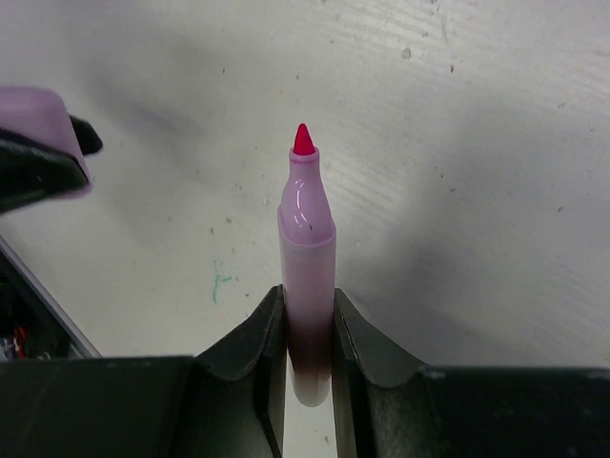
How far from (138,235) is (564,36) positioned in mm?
241

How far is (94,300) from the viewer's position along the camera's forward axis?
0.299 metres

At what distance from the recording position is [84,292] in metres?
0.308

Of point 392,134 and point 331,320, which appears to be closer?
point 331,320

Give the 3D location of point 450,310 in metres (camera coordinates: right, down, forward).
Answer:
(0.052, 0.028, 0.141)

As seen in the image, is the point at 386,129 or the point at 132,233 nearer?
the point at 386,129

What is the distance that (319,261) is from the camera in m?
0.100

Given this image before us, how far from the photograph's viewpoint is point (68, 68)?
0.256m

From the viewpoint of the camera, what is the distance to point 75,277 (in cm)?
31.0

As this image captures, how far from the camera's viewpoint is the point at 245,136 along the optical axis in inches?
7.08

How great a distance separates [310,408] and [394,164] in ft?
0.426

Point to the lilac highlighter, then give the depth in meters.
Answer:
(307,230), 0.094 meters

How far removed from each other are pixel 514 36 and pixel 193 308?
207 mm

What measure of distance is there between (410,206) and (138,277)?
0.198 metres

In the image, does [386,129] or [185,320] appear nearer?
[386,129]

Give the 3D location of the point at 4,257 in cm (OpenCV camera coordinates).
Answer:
(-31.6, 2.3, 37.9)

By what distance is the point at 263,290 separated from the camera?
0.193 metres

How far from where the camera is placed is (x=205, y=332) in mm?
227
